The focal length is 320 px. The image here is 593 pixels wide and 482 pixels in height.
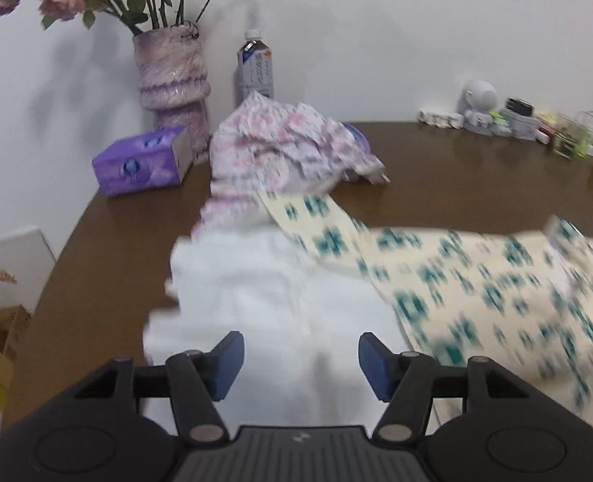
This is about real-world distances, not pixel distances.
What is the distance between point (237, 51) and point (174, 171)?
31.4cm

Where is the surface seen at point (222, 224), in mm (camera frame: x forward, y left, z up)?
(328, 77, 17)

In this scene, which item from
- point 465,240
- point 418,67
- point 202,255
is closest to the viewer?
point 202,255

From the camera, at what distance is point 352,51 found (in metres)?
0.592

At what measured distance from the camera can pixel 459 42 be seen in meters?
0.590

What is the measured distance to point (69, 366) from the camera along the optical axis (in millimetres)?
214

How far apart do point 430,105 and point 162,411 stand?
797 mm

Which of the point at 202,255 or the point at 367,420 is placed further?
the point at 202,255

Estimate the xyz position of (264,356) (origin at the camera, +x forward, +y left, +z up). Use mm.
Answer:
(212, 22, -80)

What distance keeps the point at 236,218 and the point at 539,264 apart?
342 mm

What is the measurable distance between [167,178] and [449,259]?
0.383 m

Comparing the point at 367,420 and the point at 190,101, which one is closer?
the point at 367,420

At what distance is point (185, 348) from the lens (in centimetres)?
20.6

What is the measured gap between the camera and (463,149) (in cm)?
56.8

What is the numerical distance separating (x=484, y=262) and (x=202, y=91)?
50.9cm

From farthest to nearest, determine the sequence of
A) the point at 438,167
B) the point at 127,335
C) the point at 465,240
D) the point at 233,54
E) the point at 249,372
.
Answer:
the point at 233,54
the point at 438,167
the point at 465,240
the point at 127,335
the point at 249,372

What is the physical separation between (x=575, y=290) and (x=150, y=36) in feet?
2.240

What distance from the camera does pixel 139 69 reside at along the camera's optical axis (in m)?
0.450

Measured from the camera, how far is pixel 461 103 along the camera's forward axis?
0.690 meters

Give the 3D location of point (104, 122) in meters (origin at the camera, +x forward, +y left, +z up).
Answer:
(0.577, 0.419, 0.266)

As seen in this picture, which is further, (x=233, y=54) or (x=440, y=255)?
(x=233, y=54)

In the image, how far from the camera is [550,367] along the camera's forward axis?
0.617 feet

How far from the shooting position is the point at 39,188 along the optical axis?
0.614 metres
